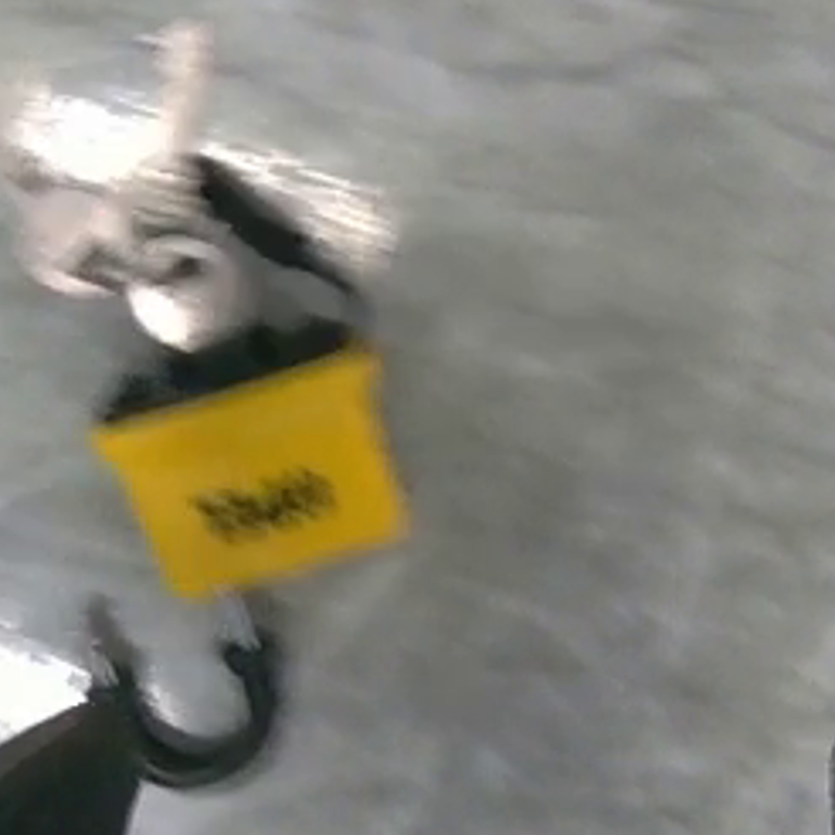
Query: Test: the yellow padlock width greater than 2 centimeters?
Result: yes
